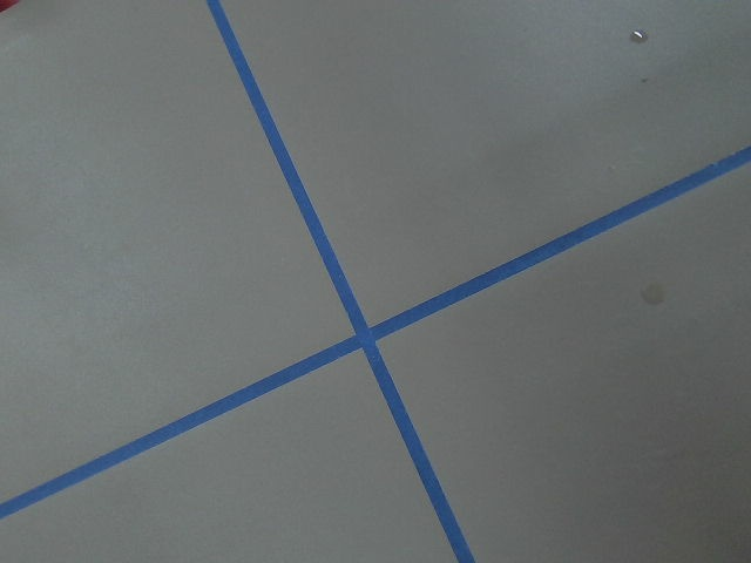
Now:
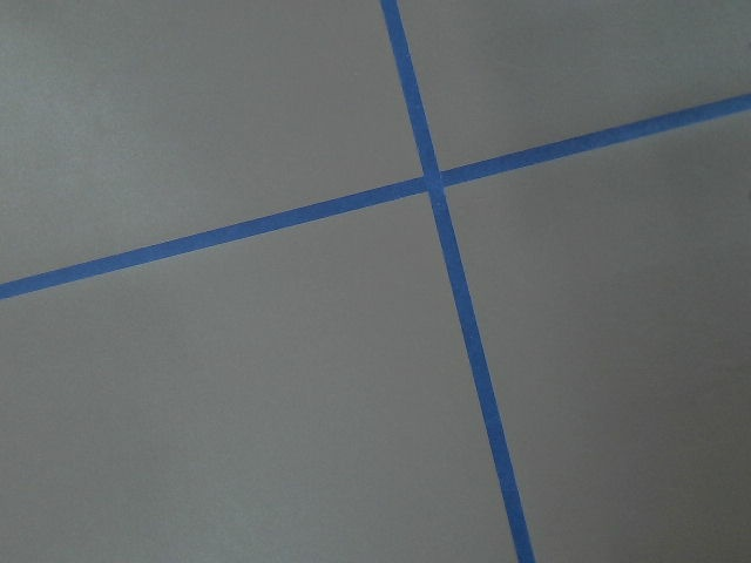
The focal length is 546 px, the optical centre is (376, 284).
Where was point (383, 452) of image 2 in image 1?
out of view
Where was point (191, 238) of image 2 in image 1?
[164, 429]
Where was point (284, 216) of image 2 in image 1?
[242, 393]
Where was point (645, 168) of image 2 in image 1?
[545, 290]
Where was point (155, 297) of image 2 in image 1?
[140, 489]
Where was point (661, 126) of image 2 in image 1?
[549, 252]
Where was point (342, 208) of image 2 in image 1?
[290, 376]
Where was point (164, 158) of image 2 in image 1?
[132, 362]
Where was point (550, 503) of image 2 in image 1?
out of view
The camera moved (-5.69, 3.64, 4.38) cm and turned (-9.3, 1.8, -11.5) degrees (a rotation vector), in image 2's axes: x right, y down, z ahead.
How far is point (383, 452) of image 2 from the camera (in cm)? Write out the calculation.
In image 1: out of view, so can't triangulate
Depth by eye: about 34.2 cm
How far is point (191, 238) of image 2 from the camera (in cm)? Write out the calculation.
In image 1: (164, 429)
Lens distortion: small
Without the rotation = (164, 429) rotated by (9.3, -1.8, 11.5) degrees = (133, 293)
Parallax in x = 133 - 191 = -58 px
Pixels from centre = 133 - 376 = -243 px
Depth = (focal length * move right - pixels from centre * move ahead) / parallax = (546 * (-5.69) - (-243) * 4.38) / (-58) = (-3106.74 - (-1064.34)) / (-58) = -2042.4 / (-58) = 35.2 cm
